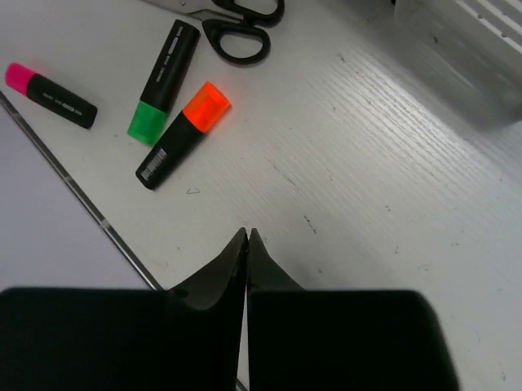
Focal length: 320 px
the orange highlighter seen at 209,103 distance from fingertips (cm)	14.4
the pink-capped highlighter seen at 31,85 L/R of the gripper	left
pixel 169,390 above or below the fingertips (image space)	below
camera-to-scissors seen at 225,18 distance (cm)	25.4
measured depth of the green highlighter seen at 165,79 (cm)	26.3
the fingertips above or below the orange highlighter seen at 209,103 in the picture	below
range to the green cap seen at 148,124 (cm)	27.1
